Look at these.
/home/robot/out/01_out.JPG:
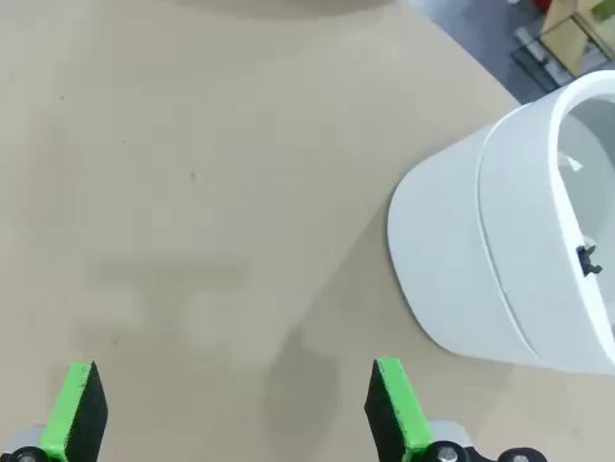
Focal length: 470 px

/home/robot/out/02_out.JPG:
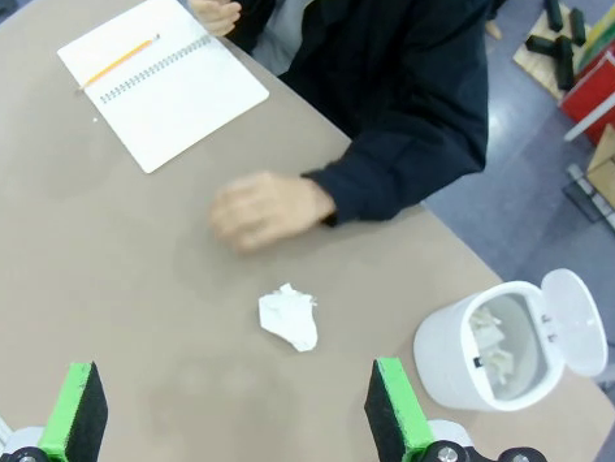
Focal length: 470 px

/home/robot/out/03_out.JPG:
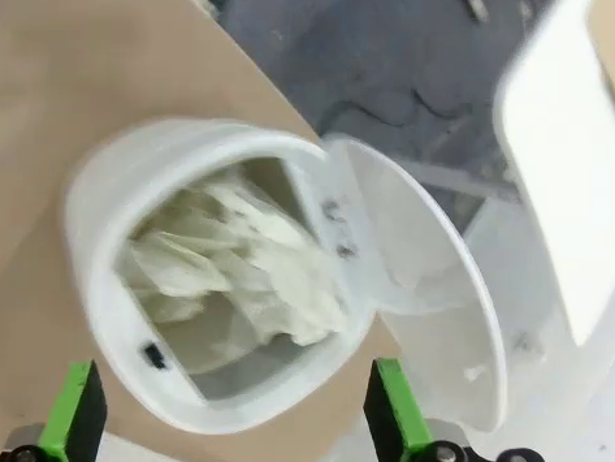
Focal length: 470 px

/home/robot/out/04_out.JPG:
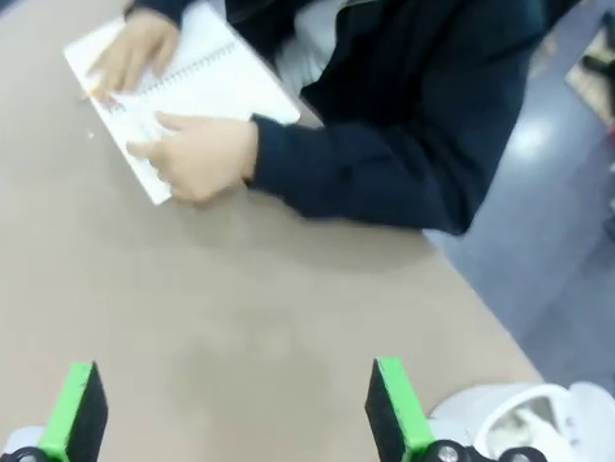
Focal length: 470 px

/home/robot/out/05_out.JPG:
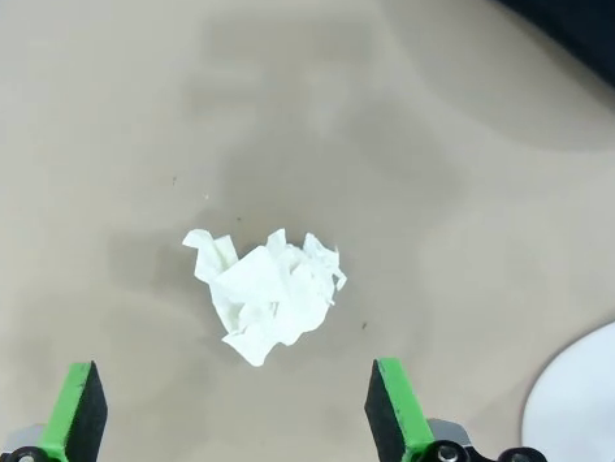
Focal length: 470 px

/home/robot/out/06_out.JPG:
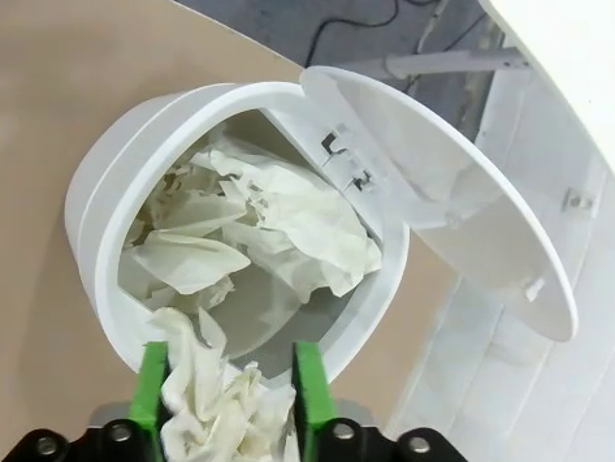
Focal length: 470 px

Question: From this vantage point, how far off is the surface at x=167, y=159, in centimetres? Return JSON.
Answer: {"value_cm": 15.4}

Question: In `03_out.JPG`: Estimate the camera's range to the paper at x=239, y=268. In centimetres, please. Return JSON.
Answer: {"value_cm": 21.3}

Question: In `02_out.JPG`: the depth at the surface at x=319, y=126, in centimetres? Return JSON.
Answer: {"value_cm": 66.4}

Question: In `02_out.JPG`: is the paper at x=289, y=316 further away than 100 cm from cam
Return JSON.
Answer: {"value": false}

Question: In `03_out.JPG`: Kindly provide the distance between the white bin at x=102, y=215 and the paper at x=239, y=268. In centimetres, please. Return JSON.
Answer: {"value_cm": 6.8}

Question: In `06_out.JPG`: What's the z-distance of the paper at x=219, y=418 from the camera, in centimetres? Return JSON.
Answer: {"value_cm": 12.6}

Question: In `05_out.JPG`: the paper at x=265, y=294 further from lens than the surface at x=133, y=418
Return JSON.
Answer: {"value": false}

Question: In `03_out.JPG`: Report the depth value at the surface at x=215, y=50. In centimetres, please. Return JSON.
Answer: {"value_cm": 29.5}

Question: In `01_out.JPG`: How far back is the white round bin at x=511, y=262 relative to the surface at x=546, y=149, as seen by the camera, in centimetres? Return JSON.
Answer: {"value_cm": 2.6}

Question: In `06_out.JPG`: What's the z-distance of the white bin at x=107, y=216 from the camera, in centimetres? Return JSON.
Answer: {"value_cm": 15.0}

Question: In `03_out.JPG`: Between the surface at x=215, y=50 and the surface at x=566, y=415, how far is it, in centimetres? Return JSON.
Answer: {"value_cm": 133.0}

